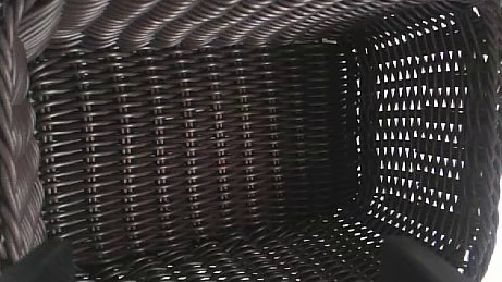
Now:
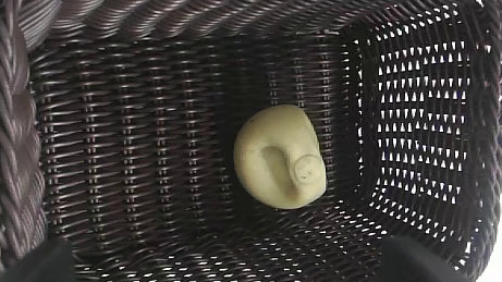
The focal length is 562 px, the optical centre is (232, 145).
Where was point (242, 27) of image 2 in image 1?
[240, 37]
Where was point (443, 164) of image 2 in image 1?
[441, 173]
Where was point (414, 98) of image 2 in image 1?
[411, 107]
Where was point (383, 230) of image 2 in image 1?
[382, 238]
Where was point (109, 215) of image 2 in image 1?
[108, 223]
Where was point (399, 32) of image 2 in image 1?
[396, 41]
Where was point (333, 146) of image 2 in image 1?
[331, 155]
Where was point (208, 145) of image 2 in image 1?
[207, 154]
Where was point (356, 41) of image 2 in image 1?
[354, 50]
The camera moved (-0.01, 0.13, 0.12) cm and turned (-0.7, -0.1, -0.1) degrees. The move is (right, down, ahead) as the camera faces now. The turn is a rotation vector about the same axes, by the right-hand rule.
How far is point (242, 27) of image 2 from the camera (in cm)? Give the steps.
Same point in image 1: (240, 37)
Lens distortion: small
With the camera's turn undone = (240, 37) rotated by (0.7, 0.1, 0.1) degrees = (241, 30)
Shift in y = 30 − 27 = 3 px, too small to triangulate
Depth by eye ≈ 30.5 cm
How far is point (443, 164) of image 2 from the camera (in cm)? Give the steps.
Same point in image 1: (441, 173)
Lens distortion: small
With the camera's turn undone = (441, 173) rotated by (0.7, 0.1, 0.1) degrees = (442, 167)
Shift in y = 167 − 164 = 3 px, too small to triangulate
Depth by eye ≈ 33.2 cm
